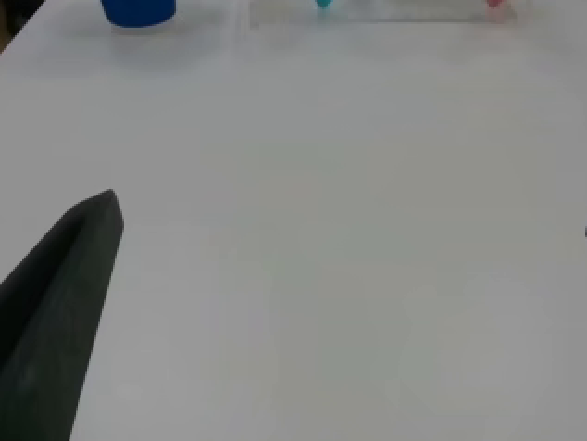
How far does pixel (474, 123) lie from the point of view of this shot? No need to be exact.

0.40m

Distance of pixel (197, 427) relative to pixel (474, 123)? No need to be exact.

0.27m

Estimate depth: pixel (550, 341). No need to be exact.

0.27m

